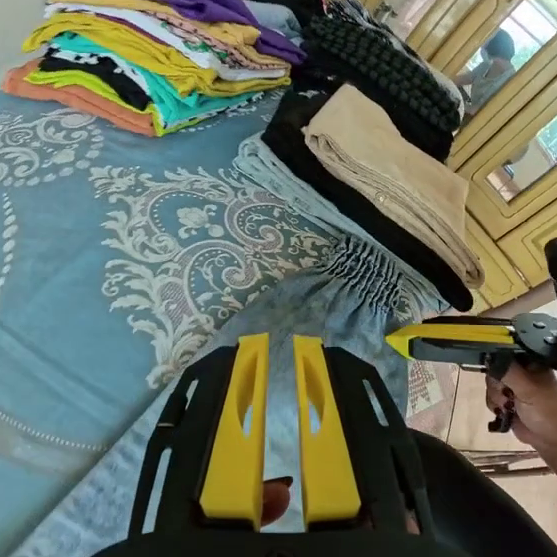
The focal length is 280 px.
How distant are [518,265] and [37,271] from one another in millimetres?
1751

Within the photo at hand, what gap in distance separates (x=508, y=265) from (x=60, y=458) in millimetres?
1742

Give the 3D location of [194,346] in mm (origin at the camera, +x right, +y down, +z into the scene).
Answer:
(-80, 62, 255)

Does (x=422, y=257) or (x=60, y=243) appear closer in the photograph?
(x=60, y=243)

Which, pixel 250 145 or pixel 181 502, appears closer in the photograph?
pixel 181 502

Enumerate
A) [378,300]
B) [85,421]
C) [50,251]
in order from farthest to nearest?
[378,300], [50,251], [85,421]

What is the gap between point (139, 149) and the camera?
0.37 metres

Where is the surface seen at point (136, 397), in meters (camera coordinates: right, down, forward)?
(-0.126, 0.098, 0.212)

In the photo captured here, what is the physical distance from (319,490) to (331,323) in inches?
9.92

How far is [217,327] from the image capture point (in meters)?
0.27

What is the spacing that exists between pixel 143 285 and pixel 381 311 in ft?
0.90

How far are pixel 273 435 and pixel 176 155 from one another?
0.39m

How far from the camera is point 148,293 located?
26.7 centimetres

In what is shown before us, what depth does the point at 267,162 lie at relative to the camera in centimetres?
36.4

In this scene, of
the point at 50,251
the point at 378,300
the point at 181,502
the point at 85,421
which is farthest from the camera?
the point at 378,300

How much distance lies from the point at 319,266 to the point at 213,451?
290mm

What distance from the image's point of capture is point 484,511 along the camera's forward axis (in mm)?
186

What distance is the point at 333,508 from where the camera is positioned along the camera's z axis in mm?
50

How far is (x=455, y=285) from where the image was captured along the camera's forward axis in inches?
14.33

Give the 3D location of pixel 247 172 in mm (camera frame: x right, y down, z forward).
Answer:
(-43, -153, 398)

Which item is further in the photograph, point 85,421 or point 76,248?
point 76,248

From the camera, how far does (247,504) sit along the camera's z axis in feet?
0.17

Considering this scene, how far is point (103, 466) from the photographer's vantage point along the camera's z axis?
0.534 feet
